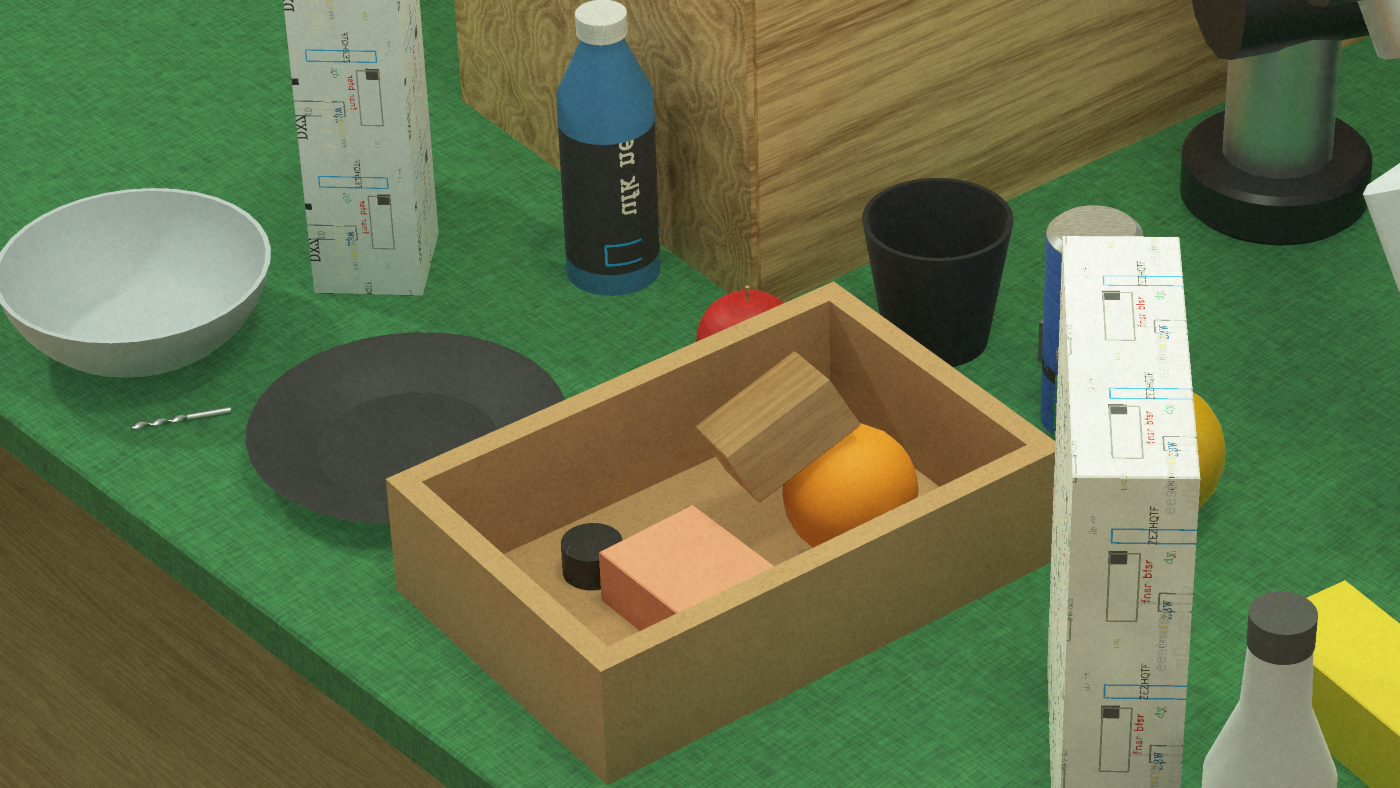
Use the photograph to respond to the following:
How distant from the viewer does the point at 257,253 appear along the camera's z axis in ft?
7.272

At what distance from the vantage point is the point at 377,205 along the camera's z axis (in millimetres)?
2213

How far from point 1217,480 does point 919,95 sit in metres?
0.334

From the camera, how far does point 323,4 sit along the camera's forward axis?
2135mm

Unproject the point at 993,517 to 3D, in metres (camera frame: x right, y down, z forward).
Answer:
(0.155, 0.065, 1.977)

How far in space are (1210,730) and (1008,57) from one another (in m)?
0.515

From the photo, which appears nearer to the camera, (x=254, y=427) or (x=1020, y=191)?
(x=254, y=427)

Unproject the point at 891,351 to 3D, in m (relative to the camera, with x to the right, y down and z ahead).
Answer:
(0.106, -0.024, 2.067)

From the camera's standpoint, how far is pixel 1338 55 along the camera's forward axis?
223.5cm

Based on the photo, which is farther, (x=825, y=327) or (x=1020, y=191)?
(x=1020, y=191)

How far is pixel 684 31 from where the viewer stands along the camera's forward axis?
217.0cm

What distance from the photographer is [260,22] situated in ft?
8.270

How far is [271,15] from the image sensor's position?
2.528 m

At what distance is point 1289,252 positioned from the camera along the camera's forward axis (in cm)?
226.2

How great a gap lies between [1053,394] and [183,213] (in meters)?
0.546

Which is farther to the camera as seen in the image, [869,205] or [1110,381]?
[869,205]

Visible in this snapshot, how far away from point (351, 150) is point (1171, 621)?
27.59 inches
